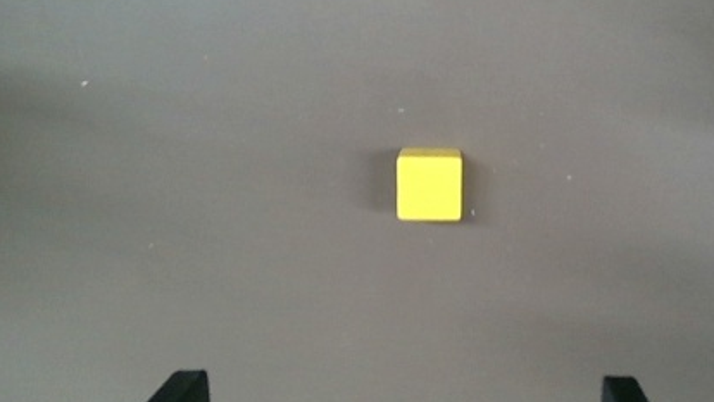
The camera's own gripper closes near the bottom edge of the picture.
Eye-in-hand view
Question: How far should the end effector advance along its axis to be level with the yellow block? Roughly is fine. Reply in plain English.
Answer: Along the gripper's pointing direction, the yellow block lies ahead of the fingertips by 14 in.

